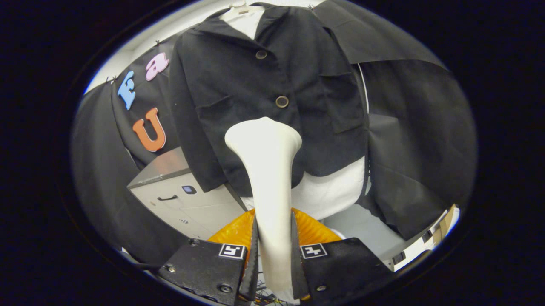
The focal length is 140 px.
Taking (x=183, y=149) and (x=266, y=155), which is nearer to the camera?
(x=266, y=155)

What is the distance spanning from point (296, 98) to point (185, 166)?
0.333m

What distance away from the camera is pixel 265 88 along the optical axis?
0.227 metres

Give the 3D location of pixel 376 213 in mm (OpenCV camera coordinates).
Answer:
(847, 572, 820)

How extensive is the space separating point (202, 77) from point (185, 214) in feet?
1.721

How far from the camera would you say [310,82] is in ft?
0.764

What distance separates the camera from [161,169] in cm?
33.9

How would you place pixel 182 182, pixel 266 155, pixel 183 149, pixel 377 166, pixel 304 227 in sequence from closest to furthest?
pixel 304 227, pixel 266 155, pixel 183 149, pixel 182 182, pixel 377 166

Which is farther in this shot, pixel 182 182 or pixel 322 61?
pixel 182 182

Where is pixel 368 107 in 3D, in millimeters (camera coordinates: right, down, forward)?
(564, -332, 656)

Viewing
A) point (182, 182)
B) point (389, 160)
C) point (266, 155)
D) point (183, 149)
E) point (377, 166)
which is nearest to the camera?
point (266, 155)

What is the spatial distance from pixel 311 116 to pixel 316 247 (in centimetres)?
25.3

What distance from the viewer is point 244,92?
0.733ft

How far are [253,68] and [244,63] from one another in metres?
0.023

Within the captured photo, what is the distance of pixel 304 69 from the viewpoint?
22.3cm

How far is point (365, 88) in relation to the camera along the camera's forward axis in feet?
1.955

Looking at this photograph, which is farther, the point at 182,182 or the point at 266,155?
the point at 182,182

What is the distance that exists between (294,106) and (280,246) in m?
0.255

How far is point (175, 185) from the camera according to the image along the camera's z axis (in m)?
0.318

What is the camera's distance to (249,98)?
0.230m

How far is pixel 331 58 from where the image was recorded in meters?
0.212

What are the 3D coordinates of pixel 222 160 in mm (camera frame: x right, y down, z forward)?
(-116, 13, 278)

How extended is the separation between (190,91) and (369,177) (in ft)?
3.777
